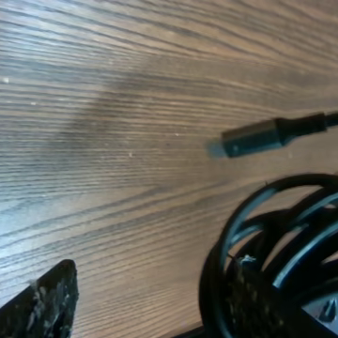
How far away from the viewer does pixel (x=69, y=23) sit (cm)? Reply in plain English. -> In camera coordinates, pixel (x=69, y=23) has a depth of 17.7 centimeters.
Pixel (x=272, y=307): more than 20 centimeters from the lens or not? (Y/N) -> N
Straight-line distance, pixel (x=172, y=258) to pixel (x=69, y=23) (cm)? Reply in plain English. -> Measured point to point, pixel (x=172, y=258) and pixel (x=69, y=23) are 22.5 centimeters apart.
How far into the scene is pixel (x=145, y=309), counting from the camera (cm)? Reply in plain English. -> From the lens, pixel (x=145, y=309) is about 31.4 centimeters away.
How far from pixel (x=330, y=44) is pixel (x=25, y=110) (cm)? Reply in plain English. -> The real-world distance between pixel (x=25, y=110) and pixel (x=330, y=44) is approximately 28.6 centimeters.
